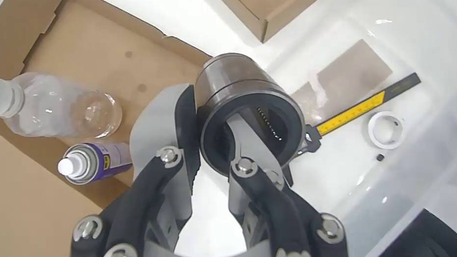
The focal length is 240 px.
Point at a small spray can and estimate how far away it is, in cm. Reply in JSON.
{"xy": [92, 162], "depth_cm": 23.3}
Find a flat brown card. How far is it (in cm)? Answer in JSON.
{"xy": [354, 70], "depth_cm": 31.8}
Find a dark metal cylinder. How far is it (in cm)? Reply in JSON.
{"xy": [241, 90], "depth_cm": 11.3}
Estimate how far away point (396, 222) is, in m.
0.286
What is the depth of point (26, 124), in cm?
20.5
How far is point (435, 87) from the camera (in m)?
0.302
